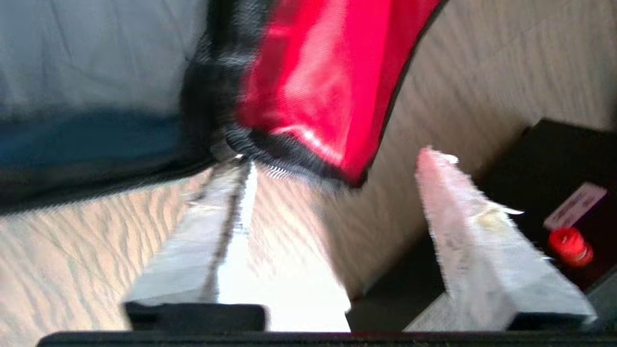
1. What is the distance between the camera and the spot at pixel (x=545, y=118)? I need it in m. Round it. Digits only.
0.32
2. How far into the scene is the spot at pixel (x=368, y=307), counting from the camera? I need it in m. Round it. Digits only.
0.35
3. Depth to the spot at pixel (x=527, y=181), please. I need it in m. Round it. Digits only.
0.29
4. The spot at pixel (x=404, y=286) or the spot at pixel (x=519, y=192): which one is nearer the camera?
spot at pixel (x=519, y=192)
